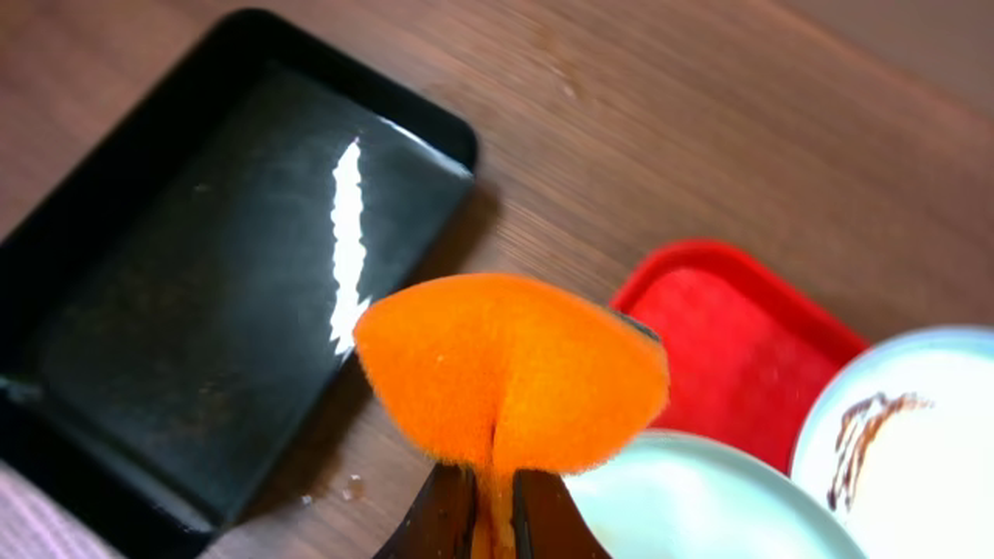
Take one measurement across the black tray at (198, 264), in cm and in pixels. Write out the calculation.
Real size ≈ 27.2 cm
Edges: (42, 488), (348, 58)
Size in pixels = √((348 − 42)² + (488 − 58)²) = 528 px
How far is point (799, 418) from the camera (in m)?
0.284
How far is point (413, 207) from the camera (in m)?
0.313
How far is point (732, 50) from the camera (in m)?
0.358
